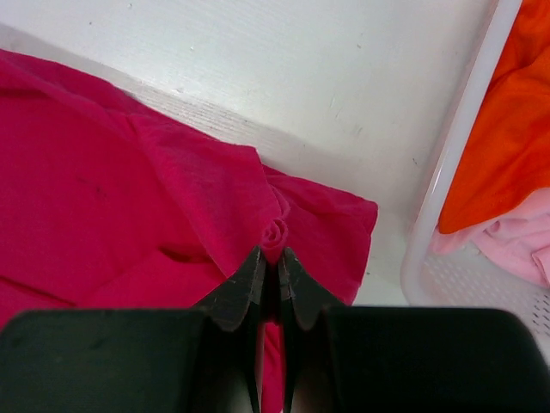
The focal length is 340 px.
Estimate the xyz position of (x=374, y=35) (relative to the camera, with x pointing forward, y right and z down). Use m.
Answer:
(0.311, 0.095, -0.156)

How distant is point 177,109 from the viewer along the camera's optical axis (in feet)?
1.035

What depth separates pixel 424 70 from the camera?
316 millimetres

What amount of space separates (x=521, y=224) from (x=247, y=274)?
1.037 ft

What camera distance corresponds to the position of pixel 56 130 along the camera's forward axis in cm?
31.0

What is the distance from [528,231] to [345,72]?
22.9cm

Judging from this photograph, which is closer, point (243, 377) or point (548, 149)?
point (243, 377)

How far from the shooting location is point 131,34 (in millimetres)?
305

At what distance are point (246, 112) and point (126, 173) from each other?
126 millimetres

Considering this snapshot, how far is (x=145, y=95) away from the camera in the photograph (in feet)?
1.026

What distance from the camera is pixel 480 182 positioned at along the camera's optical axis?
267 mm

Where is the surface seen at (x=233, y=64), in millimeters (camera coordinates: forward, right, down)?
(311, -36, -130)

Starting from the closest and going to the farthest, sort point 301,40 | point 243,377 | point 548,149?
point 243,377 → point 548,149 → point 301,40

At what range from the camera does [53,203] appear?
0.323 metres

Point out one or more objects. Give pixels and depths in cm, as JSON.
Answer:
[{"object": "orange t-shirt", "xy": [516, 120], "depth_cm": 24.9}, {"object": "white basket", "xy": [456, 146], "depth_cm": 22.1}, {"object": "pink t-shirt", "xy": [516, 245], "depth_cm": 32.8}]

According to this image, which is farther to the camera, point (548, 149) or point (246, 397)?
point (548, 149)

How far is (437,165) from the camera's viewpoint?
0.226 m

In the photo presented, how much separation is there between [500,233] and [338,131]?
179mm
